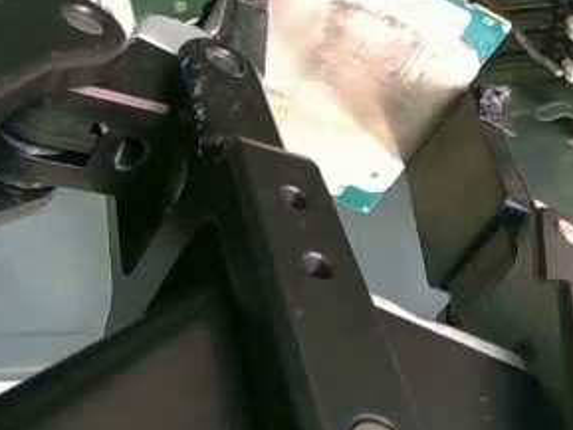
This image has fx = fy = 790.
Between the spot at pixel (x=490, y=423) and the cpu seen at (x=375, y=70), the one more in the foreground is the spot at pixel (x=490, y=423).
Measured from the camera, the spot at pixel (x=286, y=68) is 14.4 cm away.
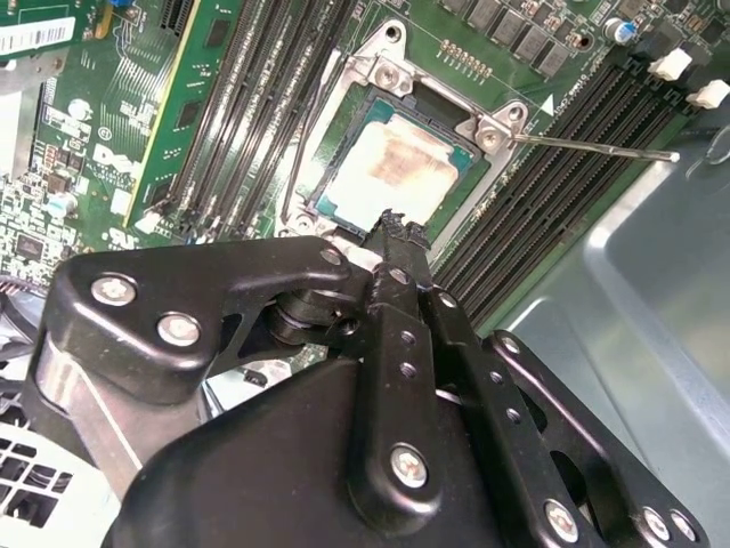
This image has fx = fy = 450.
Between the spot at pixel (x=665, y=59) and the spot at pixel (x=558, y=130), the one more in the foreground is the spot at pixel (x=665, y=59).
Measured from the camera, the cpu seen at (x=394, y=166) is 18.0 cm away.
